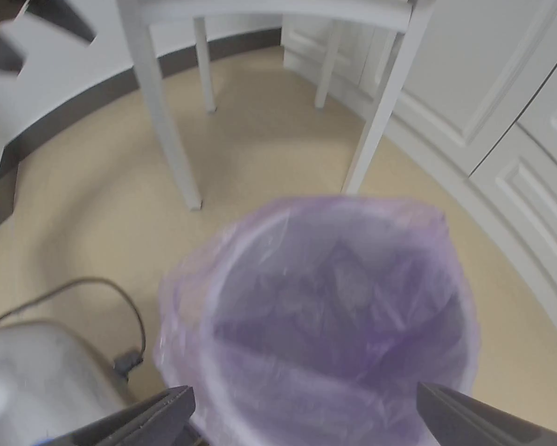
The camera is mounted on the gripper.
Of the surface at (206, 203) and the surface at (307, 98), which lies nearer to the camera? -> The surface at (206, 203), I think.
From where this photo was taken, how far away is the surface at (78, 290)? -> That's 16.3 inches.
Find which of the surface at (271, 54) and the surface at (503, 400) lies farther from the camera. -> The more distant is the surface at (271, 54).
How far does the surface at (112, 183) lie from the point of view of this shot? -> 22.2 inches or so.
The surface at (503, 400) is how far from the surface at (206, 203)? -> Around 30.1 inches, point to point.
